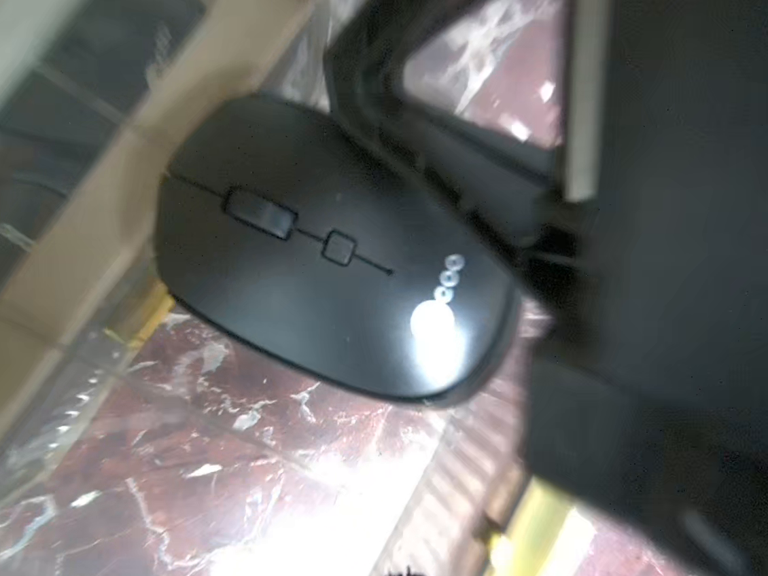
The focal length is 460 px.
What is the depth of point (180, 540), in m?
0.21
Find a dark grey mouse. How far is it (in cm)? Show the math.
Position in the image: (315, 253)
Endpoints: (172, 160), (500, 359)
Span in pixels = sqrt((500 - 172)**2 + (359 - 160)**2) = 384 px
Physical span ~ 8.8 cm
Distance from the camera = focal length * physical span / span in pixels = 460 * 8.8 / 384 = 10.5 cm
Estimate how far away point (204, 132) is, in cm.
10.4
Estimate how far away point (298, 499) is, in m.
0.22
